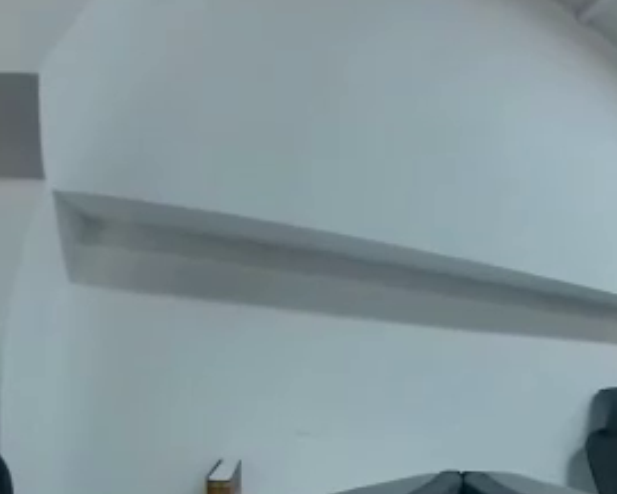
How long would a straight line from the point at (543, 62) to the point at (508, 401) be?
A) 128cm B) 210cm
A
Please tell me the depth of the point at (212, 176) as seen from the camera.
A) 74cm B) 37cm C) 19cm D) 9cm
A
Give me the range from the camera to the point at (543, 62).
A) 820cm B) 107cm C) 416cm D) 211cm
B
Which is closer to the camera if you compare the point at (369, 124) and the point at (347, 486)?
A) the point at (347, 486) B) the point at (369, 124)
A
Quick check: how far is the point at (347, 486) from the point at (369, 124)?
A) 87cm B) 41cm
A
